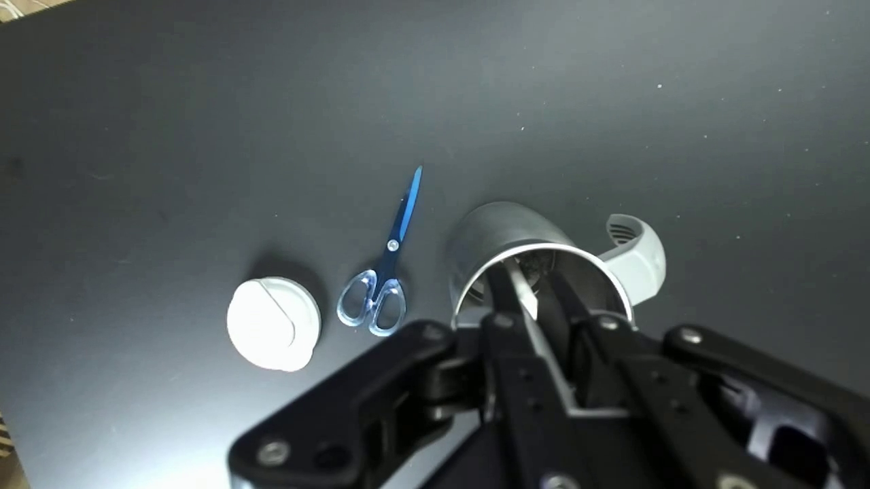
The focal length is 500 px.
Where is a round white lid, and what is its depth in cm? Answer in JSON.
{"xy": [273, 313], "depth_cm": 46.3}
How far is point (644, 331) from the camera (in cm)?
46.7
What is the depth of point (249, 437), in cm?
8.7
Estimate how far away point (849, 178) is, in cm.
43.8
